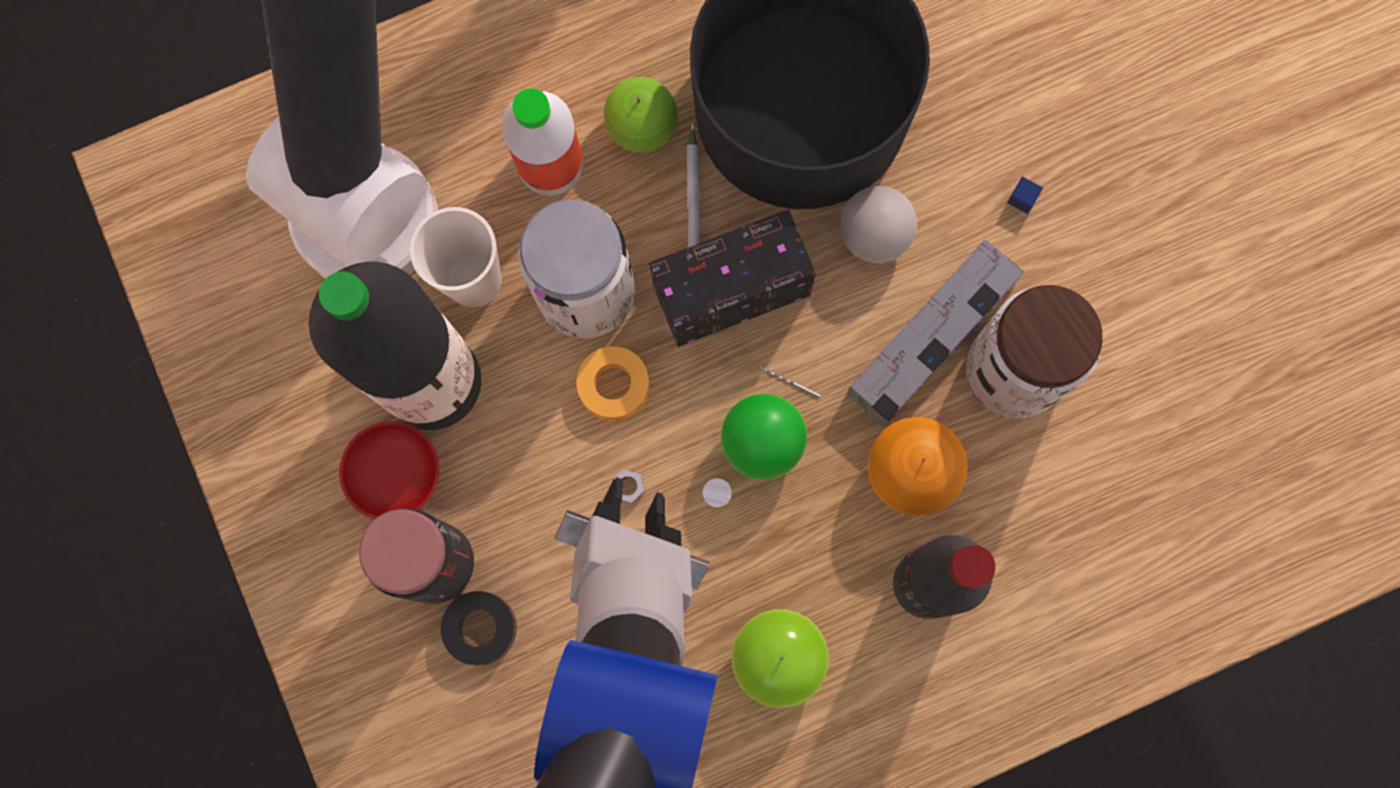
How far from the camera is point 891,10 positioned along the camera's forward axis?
4.144 ft

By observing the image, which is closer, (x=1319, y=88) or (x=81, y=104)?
(x=1319, y=88)

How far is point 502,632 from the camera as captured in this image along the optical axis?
1.223 metres

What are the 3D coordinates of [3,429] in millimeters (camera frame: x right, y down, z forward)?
(-1026, 52, 2144)

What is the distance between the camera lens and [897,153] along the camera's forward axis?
1.309 meters

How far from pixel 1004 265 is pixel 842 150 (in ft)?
0.595

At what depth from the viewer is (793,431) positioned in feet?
3.952

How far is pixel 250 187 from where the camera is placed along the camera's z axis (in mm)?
1196

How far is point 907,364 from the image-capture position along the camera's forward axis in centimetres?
124.2

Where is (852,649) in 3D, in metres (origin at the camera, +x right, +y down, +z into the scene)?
(0.129, 0.217, 1.235)

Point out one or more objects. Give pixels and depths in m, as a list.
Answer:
- pot (806,93): 1.322 m
- ball (878,224): 1.235 m

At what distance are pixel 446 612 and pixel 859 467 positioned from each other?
374 mm

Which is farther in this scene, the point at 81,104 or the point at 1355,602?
the point at 81,104

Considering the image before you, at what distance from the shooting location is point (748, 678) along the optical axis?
46.14 inches

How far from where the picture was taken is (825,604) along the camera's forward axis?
124.2 centimetres

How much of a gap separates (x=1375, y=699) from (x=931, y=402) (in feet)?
3.791

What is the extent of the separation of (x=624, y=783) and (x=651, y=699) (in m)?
0.049

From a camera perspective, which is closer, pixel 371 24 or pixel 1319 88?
pixel 371 24
